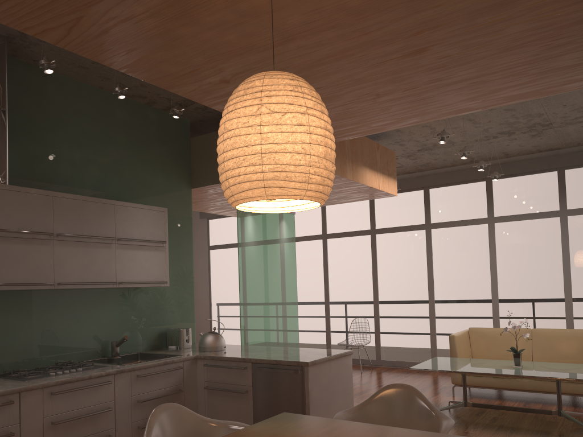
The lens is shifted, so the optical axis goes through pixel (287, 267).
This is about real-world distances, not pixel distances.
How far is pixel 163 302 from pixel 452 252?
16.9 feet

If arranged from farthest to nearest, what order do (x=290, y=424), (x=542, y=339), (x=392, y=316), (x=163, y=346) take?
(x=392, y=316)
(x=542, y=339)
(x=163, y=346)
(x=290, y=424)

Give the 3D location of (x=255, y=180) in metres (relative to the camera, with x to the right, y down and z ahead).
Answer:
(-0.10, -0.27, 1.57)

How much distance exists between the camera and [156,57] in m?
2.82

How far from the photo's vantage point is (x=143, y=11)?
2349 millimetres

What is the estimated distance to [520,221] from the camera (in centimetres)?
777

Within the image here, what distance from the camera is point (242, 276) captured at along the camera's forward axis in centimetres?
633

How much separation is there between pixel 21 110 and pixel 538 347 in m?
6.33

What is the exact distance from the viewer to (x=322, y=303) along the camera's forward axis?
32.0ft

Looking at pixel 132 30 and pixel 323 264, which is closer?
pixel 132 30

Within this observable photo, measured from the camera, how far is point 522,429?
4.95 m

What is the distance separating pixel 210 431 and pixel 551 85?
10.4 feet

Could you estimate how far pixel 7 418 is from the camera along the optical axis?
317 cm

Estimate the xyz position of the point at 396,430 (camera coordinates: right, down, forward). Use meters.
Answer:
(0.49, 0.74, 2.29)

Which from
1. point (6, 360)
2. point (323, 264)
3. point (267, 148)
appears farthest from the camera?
point (323, 264)

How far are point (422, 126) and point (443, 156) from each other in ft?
5.39

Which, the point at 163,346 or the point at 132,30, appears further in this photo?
the point at 163,346

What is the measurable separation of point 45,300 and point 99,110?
1831 millimetres

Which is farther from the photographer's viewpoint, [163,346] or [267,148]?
[163,346]

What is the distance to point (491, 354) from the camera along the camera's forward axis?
6771 millimetres

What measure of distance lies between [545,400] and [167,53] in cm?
577

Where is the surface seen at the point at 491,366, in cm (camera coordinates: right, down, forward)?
(217, 106, 536)

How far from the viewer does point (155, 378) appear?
13.7 ft
